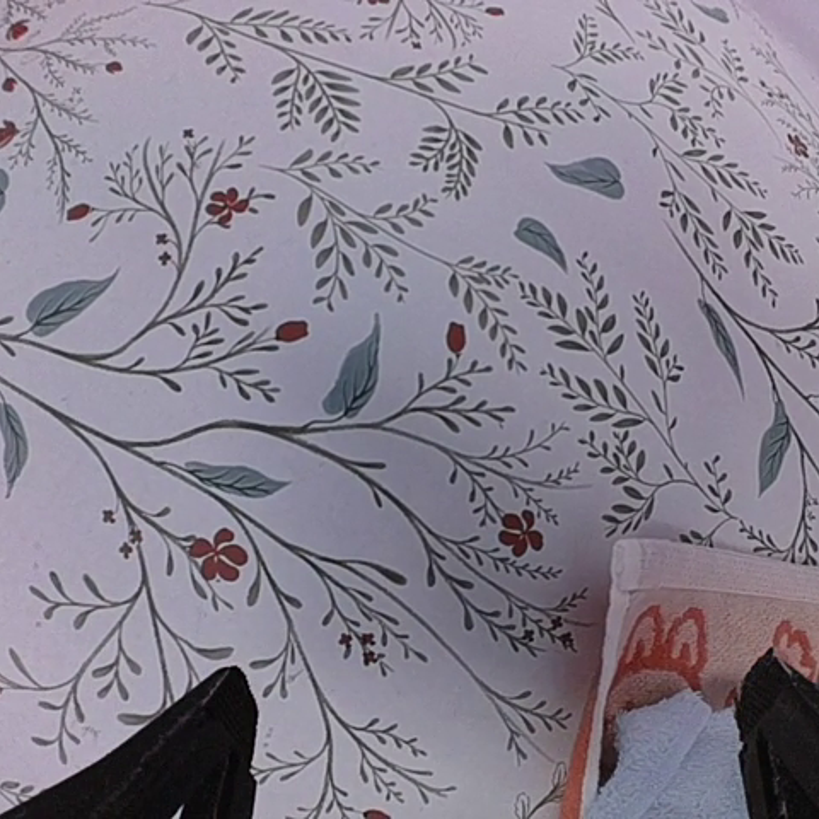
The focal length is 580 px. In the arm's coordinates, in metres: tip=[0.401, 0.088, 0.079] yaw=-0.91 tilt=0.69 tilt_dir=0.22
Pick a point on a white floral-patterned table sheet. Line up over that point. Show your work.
White floral-patterned table sheet: pixel (369, 307)
Going straight down, the gripper lands at: (415, 626)
Offset right in the image: about -0.014 m
Offset up in the image: about 0.094 m
Image right, in the arm's axes = (cos(yaw), sin(yaw)) = (cos(-0.91), sin(-0.91)) = (0.614, -0.790)
Image up, in the arm's axes = (-sin(yaw), cos(yaw)) = (0.790, 0.614)
Move = offset right * image right + offset up * image up = -0.014 * (0.614, -0.790) + 0.094 * (0.790, 0.614) = (0.066, 0.069) m
Target = tip + move = (0.401, 0.088) + (0.066, 0.069) = (0.467, 0.157) m
Length of the move = sqrt(0.066^2 + 0.069^2) = 0.095 m
Already lined up (within 0.02 m)? 0.095 >= 0.02, so no
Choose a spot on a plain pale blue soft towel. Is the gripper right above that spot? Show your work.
Plain pale blue soft towel: pixel (667, 751)
Going straight down, the gripper lands at: (415, 626)
Offset right in the image: about 0.069 m
Offset up in the image: about -0.043 m
Image right, in the arm's axes = (cos(yaw), sin(yaw)) = (cos(-0.91), sin(-0.91)) = (0.614, -0.790)
Image up, in the arm's axes = (-sin(yaw), cos(yaw)) = (0.790, 0.614)
Move = offset right * image right + offset up * image up = 0.069 * (0.614, -0.790) + (-0.043) * (0.790, 0.614) = (0.008, -0.081) m
Target = tip + move = (0.401, 0.088) + (0.008, -0.081) = (0.409, 0.007) m
Length of the move = sqrt(0.008^2 + (-0.081)^2) = 0.081 m
Lined up (within 0.02 m)? 0.081 >= 0.02, so no
